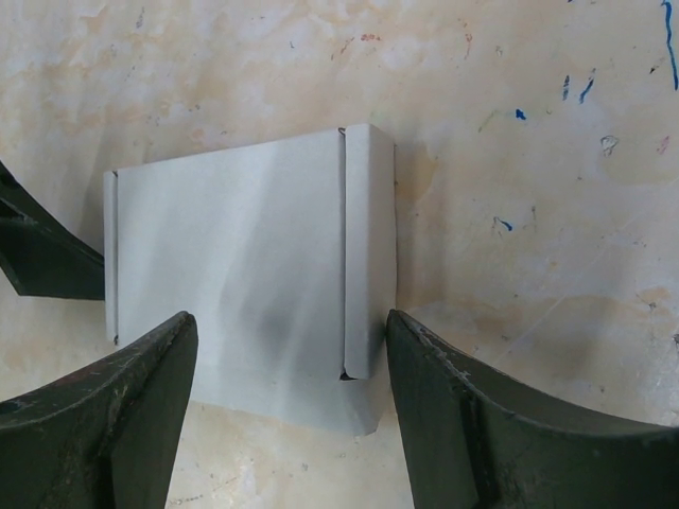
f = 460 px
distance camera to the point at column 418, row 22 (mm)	161
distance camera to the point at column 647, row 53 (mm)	131
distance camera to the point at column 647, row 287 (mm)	131
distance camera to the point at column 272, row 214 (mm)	157
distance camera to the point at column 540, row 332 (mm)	143
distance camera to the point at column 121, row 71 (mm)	238
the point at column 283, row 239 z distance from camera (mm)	155
